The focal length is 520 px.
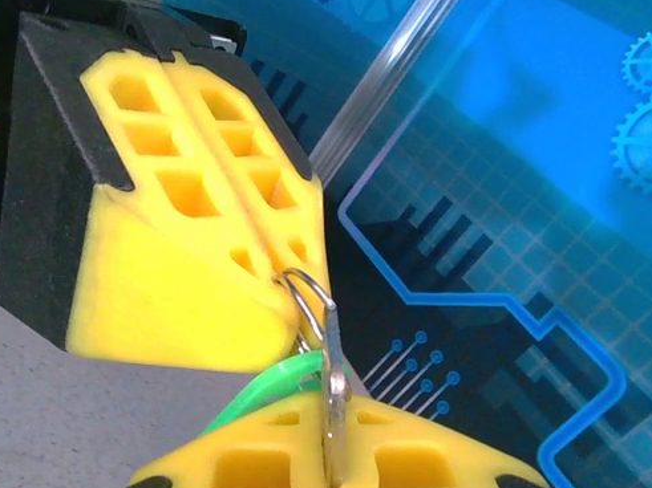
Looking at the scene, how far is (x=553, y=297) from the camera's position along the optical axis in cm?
64.5

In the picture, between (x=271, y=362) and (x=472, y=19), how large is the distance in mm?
809

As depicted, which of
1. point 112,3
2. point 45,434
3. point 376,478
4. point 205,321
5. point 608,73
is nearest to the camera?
point 376,478

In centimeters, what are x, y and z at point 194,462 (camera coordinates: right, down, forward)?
(-1.7, 2.8, 6.8)

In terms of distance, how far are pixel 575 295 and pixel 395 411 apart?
619 millimetres

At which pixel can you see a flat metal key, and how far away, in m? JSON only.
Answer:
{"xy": [333, 398], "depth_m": 0.071}

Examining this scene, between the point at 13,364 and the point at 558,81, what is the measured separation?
2.332ft

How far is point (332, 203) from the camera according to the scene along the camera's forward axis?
0.913 m

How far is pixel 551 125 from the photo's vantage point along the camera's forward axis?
0.677 meters

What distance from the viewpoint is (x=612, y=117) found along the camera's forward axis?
2.063 feet

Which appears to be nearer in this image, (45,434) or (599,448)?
(45,434)

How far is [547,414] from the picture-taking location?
2.059 ft

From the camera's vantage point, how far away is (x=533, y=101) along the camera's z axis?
2.293 ft

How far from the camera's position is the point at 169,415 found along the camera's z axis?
54.6 cm

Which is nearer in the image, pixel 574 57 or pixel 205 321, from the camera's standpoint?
pixel 205 321

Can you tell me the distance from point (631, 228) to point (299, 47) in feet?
1.640

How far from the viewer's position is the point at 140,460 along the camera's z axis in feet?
1.597

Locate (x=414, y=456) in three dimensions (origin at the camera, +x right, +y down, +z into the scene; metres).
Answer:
(0.012, 0.029, 0.072)
